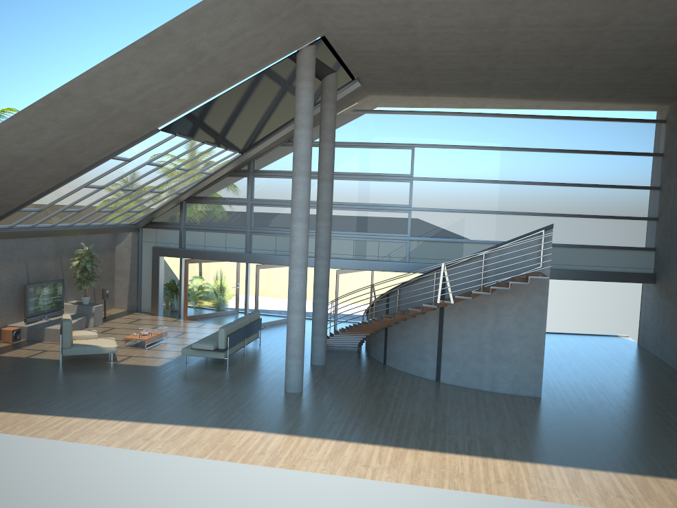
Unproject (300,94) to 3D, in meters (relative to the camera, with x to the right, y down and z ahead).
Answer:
(-0.76, -3.13, 11.97)

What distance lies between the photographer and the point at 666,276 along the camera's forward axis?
16.9m

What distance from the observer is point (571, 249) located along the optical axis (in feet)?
59.1

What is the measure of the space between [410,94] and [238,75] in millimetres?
7040

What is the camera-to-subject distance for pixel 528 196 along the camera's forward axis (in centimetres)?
1792

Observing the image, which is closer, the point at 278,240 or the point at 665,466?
the point at 665,466

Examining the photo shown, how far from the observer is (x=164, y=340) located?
54.0ft

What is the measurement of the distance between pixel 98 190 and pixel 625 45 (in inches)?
466

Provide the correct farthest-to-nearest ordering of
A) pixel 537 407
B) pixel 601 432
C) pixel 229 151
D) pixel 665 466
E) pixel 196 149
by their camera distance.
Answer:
pixel 229 151
pixel 196 149
pixel 537 407
pixel 601 432
pixel 665 466

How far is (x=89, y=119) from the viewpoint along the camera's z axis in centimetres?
1059

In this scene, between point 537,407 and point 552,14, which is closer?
point 552,14

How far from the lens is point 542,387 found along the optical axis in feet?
44.5

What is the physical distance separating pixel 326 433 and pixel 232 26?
681 centimetres

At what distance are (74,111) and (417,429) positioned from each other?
7.89 meters

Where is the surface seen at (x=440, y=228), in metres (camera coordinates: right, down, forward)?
(3.03, -0.75, 18.08)

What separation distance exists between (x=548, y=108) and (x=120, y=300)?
15.4 meters

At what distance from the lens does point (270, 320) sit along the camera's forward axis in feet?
63.1

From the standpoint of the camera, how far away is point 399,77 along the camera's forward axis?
15.3m

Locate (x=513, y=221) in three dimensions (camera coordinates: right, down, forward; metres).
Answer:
(5.15, -0.95, 18.00)

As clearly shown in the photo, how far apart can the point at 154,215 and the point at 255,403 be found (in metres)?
9.95

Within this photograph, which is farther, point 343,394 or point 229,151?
point 229,151

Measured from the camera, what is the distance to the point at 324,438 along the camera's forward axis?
32.7 ft

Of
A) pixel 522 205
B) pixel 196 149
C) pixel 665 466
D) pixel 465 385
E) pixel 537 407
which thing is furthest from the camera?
pixel 522 205
